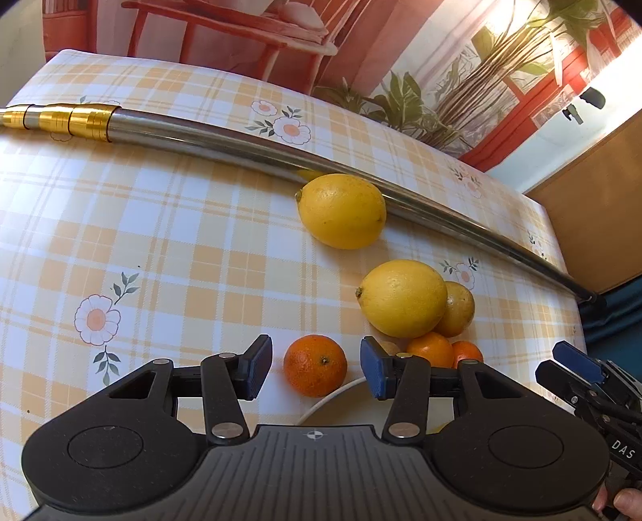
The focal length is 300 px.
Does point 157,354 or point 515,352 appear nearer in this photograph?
point 157,354

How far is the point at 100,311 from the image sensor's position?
0.479ft

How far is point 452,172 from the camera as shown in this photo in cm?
37.0

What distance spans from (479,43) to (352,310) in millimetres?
587

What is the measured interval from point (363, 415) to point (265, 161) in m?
0.191

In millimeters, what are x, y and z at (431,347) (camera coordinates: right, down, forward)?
(83, 54, 197)

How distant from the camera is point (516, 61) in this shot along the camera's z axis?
15.49 inches

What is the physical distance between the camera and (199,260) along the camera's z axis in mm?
185

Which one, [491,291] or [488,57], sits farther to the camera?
[488,57]

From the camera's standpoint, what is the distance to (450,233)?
0.927ft

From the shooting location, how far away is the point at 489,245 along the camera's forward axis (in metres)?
0.301

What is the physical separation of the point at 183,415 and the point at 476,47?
27.79 inches

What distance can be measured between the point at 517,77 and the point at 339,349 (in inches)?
26.38

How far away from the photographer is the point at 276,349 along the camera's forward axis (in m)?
0.185

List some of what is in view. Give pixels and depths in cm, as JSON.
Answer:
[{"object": "mandarin", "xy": [315, 365], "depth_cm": 16.1}, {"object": "bowl", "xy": [333, 400], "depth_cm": 15.8}]

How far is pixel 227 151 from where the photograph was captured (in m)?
0.204

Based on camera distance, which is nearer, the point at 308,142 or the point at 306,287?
the point at 306,287

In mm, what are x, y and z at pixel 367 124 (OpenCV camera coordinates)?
(64, -181, 333)
